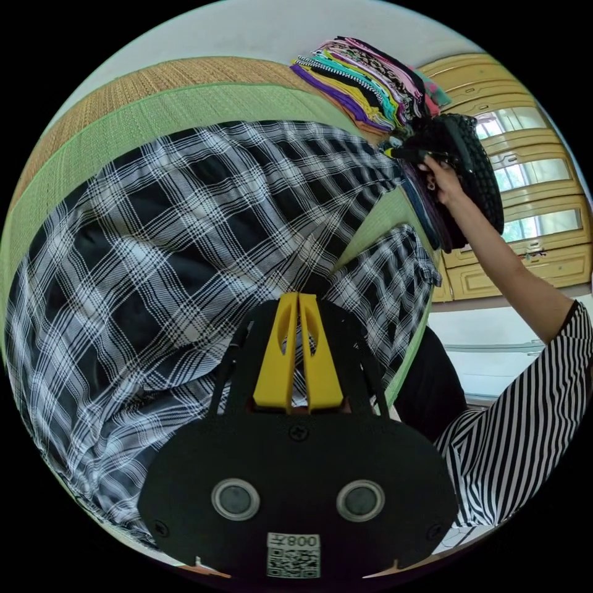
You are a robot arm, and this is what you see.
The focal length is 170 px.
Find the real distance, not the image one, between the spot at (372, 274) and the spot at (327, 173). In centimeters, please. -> 17.5 centimeters.
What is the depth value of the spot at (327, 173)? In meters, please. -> 0.229 meters.
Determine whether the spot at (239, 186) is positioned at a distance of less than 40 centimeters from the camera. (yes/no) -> Yes.
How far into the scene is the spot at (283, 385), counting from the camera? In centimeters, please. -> 6.7 centimeters.
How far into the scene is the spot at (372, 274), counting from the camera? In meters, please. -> 0.244 meters.
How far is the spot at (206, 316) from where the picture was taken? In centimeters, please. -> 13.3 centimeters.
